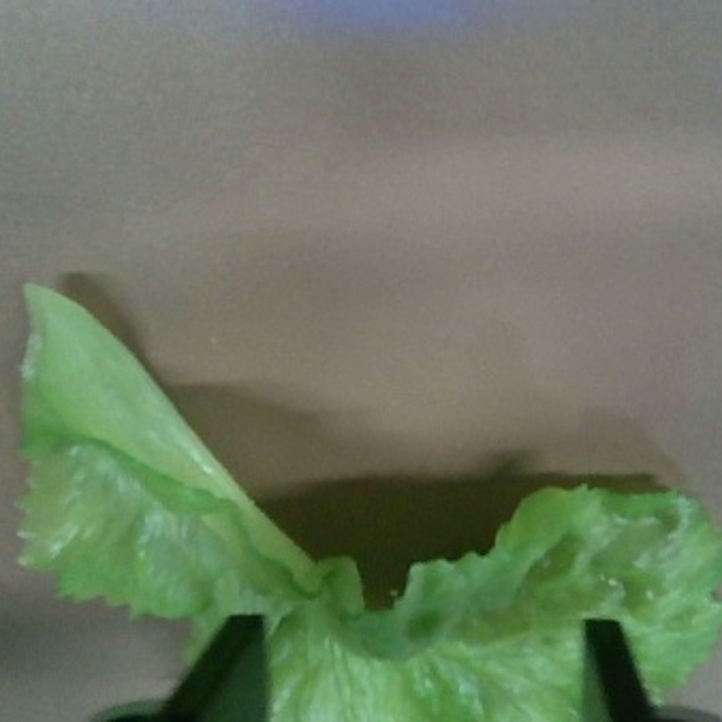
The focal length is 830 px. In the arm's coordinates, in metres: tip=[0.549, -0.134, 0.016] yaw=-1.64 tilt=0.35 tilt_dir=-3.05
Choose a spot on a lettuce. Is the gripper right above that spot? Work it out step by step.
Lettuce: at (428, 701)
Going straight down, the gripper lands at: (428, 585)
Error right in the picture ~ -0.001 m
Error up in the picture ~ -0.024 m
Picture right, in the arm's axes = (cos(yaw), sin(yaw)) = (cos(-1.64), sin(-1.64)) = (-0.069, -0.998)
Picture up, in the arm's axes = (-sin(yaw), cos(yaw)) = (0.998, -0.069)
Move = error right * picture right + error up * picture up = -0.001 * (-0.069, -0.998) + (-0.024) * (0.998, -0.069) = (-0.024, 0.003) m
New position = tip + move = (0.549, -0.134) + (-0.024, 0.003) = (0.525, -0.131) m
Length of the move = sqrt((-0.024)**2 + 0.003**2) = 0.024 m
Lined up (within 0.02 m)? 0.024 >= 0.02, so no
